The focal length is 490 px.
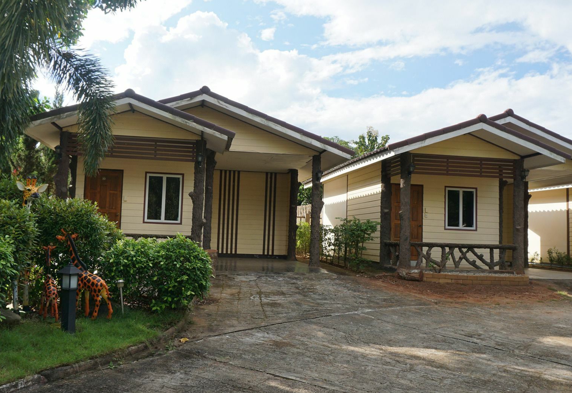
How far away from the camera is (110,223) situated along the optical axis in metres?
7.60

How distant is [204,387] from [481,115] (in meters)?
10.4

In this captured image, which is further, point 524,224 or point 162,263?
point 524,224

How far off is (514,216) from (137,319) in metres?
10.5

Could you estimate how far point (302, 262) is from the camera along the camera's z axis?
15.9 m

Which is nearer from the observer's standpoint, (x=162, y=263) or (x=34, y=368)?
(x=34, y=368)

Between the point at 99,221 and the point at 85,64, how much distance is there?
5.15 m

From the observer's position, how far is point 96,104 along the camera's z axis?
1034cm

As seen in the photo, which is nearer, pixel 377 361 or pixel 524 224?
pixel 377 361

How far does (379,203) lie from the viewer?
603 inches

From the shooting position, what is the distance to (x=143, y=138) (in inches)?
453

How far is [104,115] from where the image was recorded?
10.3 metres

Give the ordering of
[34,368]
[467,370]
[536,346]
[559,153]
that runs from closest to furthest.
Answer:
[34,368], [467,370], [536,346], [559,153]

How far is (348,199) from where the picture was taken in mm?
18414

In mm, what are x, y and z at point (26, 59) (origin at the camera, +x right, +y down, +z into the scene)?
(-4301, -2272, 7916)

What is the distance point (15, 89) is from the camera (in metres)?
8.34

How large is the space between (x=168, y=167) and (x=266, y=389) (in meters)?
9.40

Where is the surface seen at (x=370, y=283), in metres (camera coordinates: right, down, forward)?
(1.99, 2.07, 11.64)

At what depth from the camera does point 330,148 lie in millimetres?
12651

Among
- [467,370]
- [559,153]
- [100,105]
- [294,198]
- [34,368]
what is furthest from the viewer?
[294,198]

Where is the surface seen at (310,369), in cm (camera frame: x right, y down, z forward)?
(25, 181, 510)

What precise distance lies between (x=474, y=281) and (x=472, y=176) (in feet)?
9.24

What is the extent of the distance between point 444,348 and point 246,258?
10.6 metres
